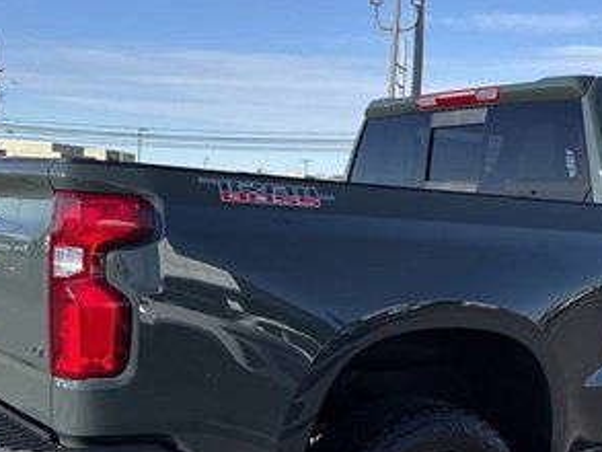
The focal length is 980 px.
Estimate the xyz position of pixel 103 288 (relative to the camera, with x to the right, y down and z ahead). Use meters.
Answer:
(-0.49, 0.16, 2.57)

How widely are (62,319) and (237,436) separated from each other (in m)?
0.55

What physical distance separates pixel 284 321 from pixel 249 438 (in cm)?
33

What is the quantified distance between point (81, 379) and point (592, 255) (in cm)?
181

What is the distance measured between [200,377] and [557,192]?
1826 millimetres

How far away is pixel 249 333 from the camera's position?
2.66 meters

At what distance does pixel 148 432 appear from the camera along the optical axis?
2583 millimetres

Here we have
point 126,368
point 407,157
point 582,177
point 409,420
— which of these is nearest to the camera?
point 126,368

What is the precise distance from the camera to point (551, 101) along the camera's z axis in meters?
3.86

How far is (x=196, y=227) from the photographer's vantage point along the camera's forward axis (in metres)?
2.62

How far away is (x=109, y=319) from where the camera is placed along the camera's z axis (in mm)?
2559

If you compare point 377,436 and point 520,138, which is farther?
point 520,138

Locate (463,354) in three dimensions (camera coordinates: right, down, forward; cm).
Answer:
(58, 46, 348)

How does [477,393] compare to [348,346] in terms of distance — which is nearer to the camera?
[348,346]

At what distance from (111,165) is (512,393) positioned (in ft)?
5.47

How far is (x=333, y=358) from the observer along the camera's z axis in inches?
111

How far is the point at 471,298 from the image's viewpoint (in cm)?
307

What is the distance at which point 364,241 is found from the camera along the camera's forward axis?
288 centimetres

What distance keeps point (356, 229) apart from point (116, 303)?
73cm

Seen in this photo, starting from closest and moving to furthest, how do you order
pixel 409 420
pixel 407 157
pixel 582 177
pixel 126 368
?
pixel 126 368 < pixel 409 420 < pixel 582 177 < pixel 407 157

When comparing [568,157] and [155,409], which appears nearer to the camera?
[155,409]

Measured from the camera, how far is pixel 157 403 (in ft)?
8.45

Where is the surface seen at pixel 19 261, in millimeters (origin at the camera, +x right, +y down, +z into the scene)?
(-777, 104, 2869)
